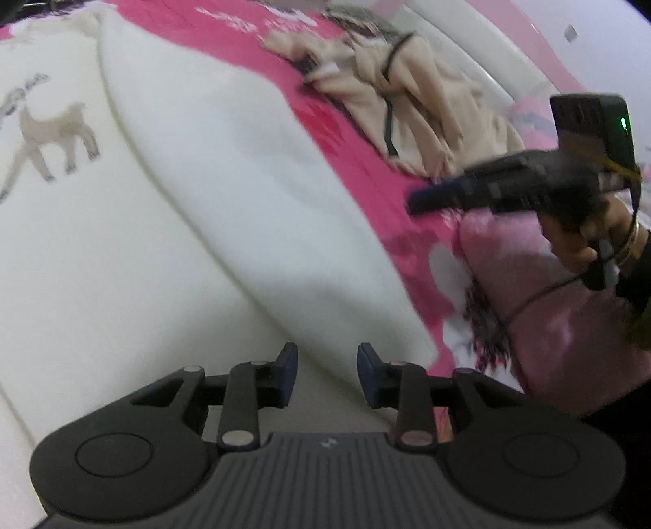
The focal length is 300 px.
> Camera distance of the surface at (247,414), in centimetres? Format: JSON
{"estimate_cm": 7.0}
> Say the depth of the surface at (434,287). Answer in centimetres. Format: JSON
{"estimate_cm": 31.2}
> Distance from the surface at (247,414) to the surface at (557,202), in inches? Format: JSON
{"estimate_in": 7.7}
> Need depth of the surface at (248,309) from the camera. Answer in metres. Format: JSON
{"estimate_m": 0.182}
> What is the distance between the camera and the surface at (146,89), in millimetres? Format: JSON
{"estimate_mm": 203}
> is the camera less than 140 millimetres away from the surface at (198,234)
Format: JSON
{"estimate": false}
